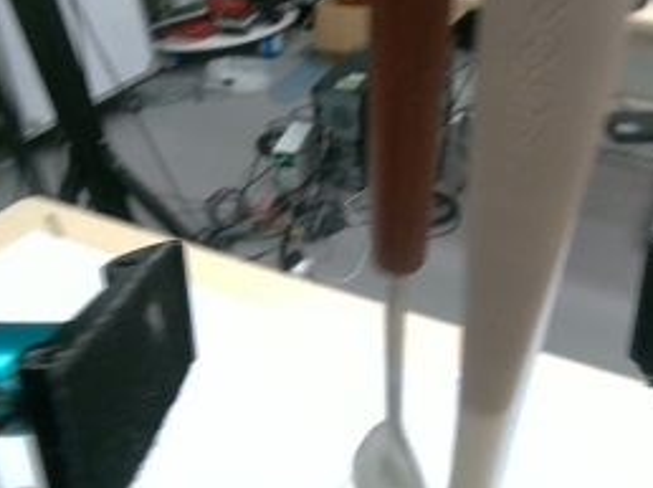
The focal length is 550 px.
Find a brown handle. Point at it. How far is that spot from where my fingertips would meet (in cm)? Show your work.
Where the fingertips would meet: pixel (399, 278), depth ≈ 11.2 cm
Brown handle: pixel (403, 140), depth ≈ 12.8 cm
Forward = object depth − fingertip depth = 12.8 − 11.2 = 1.6 cm
Right of the fingertips ≈ 0.2 cm
Down from the fingertips ≈ -3.1 cm
Straight-line distance = √(forward² + right² + down²) = √(1.6² + 0.2² + (-3.1)²) = 3.5 cm
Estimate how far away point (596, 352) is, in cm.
130.5
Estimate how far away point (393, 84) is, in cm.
11.9
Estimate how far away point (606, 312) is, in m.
1.400
